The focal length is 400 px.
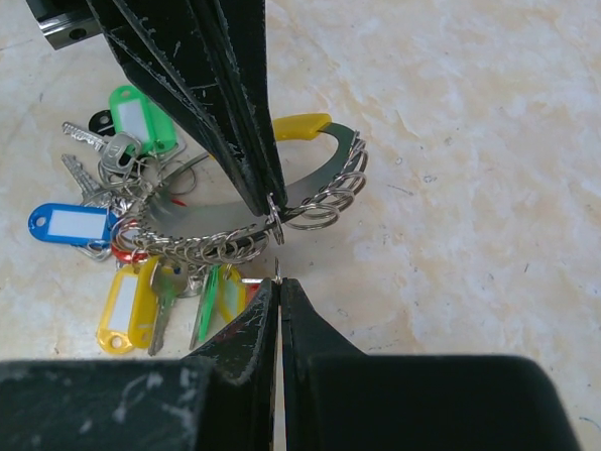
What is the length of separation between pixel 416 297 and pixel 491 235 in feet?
0.250

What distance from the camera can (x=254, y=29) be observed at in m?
0.110

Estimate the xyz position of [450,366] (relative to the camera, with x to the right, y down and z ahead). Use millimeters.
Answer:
(13, 12, 34)

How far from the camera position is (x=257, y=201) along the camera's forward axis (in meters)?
0.142

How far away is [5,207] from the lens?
215 mm

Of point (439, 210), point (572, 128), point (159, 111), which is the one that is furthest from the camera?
point (572, 128)

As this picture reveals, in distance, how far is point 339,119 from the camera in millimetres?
281

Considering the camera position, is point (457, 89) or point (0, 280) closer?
point (0, 280)

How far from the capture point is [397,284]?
251 millimetres

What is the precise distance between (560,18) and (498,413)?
1.496ft

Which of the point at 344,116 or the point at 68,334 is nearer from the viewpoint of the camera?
the point at 68,334

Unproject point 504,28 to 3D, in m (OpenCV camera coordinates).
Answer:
(0.179, -0.172, 0.350)

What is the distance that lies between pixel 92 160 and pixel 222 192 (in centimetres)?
7.9

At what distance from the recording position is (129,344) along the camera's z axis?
203mm

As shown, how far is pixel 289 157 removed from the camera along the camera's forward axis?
0.263m

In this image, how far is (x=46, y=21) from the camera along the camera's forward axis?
0.132m

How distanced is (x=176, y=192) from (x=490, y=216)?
0.707 ft
